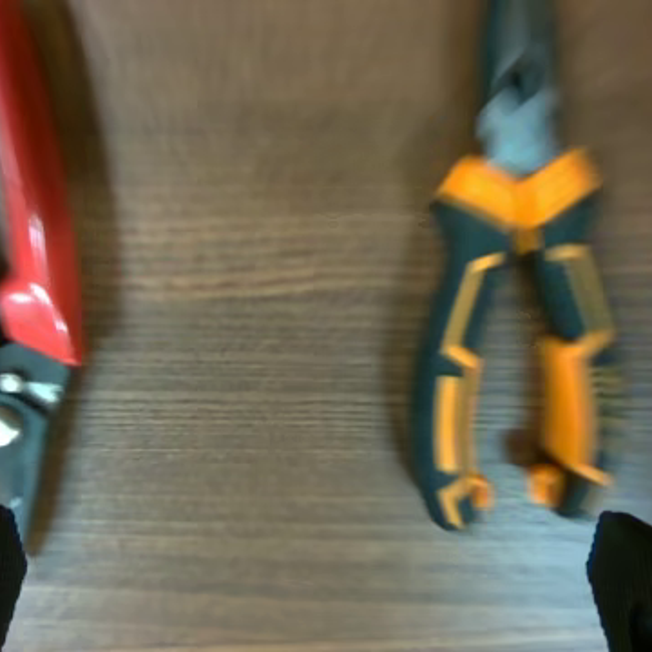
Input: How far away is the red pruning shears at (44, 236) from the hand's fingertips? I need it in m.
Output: 0.102 meters.
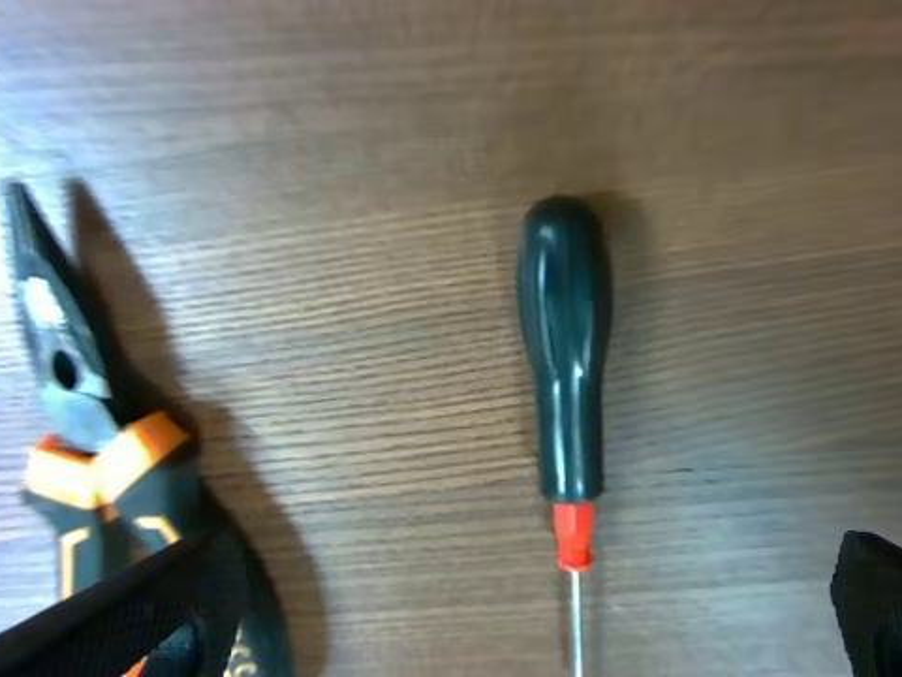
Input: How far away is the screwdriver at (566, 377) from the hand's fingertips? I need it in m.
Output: 0.060 meters.
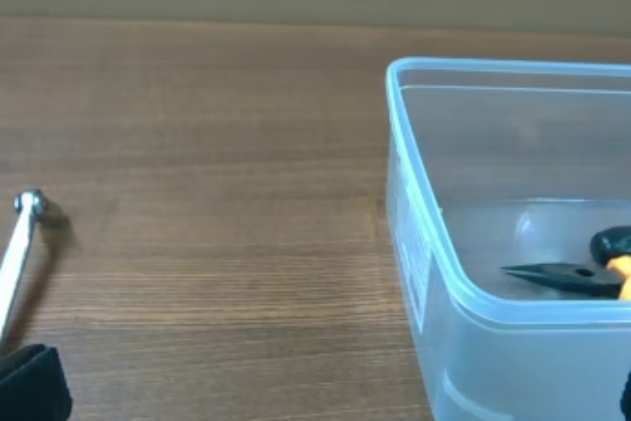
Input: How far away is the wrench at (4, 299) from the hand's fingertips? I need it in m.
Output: 0.256 meters.
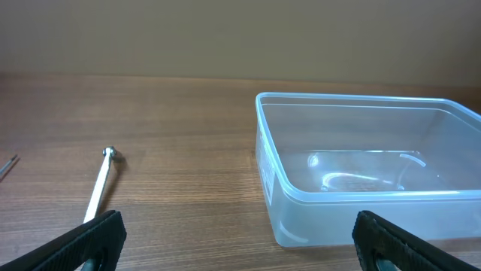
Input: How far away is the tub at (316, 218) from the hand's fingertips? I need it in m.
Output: 0.145 meters.
